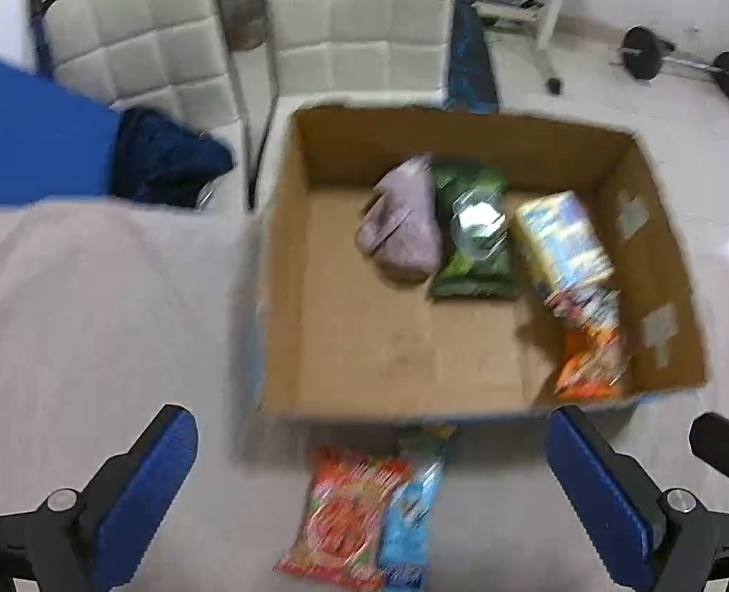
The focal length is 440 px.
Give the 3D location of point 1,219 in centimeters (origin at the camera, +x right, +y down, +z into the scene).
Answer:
(-45.4, -9.2, 39.6)

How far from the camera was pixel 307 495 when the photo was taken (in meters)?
0.314

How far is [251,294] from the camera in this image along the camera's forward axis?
0.381 meters

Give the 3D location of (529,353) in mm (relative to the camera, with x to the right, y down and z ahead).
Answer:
(144, 51, 360)

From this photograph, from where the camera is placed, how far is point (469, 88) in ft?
4.132

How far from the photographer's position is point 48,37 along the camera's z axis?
0.557 metres

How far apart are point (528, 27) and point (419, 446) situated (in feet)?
6.558

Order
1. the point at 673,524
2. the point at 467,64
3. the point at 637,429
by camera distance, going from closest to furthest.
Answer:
the point at 673,524 → the point at 637,429 → the point at 467,64

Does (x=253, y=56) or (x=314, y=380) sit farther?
(x=253, y=56)

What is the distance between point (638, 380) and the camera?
0.333m

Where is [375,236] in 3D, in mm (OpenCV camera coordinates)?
(9, -52, 379)

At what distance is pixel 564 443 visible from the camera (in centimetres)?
9.4

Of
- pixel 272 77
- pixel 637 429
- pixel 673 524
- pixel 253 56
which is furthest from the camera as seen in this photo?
pixel 253 56

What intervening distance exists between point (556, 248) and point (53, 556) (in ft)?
1.227

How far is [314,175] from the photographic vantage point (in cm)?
41.1

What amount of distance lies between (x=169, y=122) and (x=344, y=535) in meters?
0.803

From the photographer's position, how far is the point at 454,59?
1.297m

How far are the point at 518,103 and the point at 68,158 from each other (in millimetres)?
1464

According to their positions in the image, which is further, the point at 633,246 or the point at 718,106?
the point at 718,106

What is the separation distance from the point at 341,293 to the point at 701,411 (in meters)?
0.386

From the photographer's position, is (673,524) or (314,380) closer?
(673,524)

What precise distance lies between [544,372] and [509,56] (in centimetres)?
169.9

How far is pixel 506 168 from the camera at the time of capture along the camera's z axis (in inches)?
15.48
